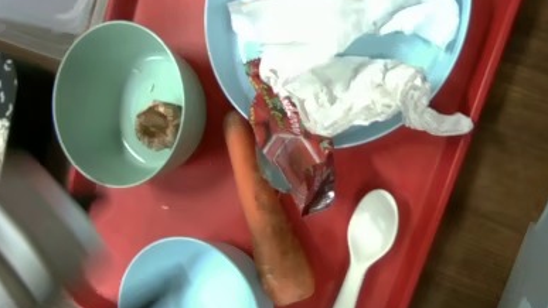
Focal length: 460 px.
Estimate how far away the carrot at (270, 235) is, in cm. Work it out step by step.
Physical span: about 14.3 cm
Endpoints: (225, 117), (296, 302)
Apparent span = sqrt((296 - 225)^2 + (302 - 117)^2) = 198 px
Depth = focal length * physical span / apparent span = 460 * 14.3 / 198 = 33.2 cm
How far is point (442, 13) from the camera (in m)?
0.283
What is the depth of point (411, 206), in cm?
31.5
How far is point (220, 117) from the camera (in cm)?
35.6
